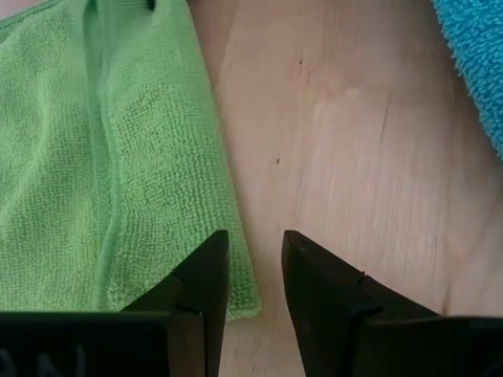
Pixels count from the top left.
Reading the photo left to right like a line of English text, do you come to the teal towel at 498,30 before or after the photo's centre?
after
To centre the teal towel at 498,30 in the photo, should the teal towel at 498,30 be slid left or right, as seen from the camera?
left
